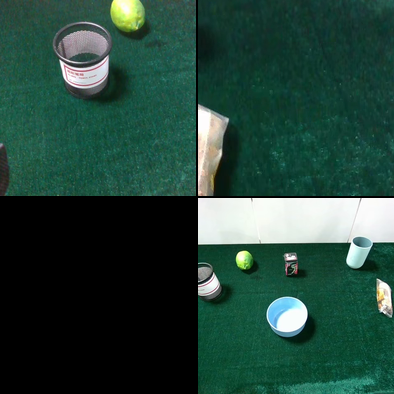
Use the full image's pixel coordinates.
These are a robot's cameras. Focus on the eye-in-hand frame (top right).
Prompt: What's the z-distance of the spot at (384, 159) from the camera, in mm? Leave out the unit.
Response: 472

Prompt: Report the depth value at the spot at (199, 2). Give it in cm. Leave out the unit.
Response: 60.1

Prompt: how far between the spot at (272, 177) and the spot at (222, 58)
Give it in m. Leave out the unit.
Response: 0.159

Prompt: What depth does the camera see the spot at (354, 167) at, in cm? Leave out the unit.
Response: 46.2

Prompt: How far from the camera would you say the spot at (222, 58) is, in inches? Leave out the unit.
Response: 21.3

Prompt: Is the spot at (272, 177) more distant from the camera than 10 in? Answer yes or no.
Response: yes

